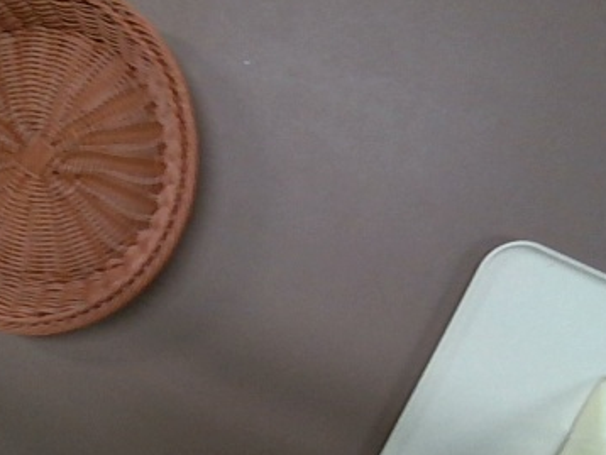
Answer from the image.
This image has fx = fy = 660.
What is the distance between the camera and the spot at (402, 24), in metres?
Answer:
0.554 m
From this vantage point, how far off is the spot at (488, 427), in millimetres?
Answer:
563 mm
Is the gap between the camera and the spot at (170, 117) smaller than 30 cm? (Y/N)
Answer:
N
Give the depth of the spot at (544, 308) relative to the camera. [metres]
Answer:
0.558 m
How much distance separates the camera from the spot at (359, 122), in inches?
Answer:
21.9 in
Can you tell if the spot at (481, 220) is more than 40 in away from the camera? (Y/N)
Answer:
N
